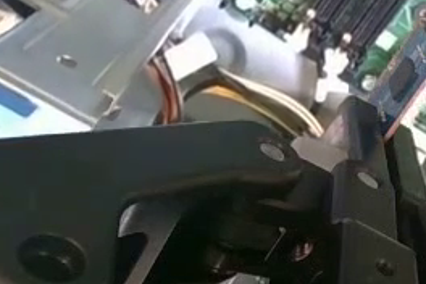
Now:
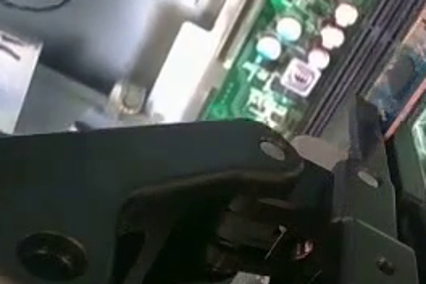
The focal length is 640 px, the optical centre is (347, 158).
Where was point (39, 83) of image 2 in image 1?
out of view
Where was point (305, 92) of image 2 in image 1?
out of view
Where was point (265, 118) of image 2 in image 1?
out of view
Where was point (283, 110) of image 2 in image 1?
out of view
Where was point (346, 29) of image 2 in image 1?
out of view
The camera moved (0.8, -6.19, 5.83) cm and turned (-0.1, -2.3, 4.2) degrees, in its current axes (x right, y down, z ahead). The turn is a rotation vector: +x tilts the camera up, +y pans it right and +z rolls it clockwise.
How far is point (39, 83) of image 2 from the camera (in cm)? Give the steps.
Match in image 1: out of view, so can't triangulate
Depth ~ 22.5 cm
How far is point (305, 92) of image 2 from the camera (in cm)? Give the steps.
Match in image 1: out of view, so can't triangulate
Depth ~ 22.5 cm
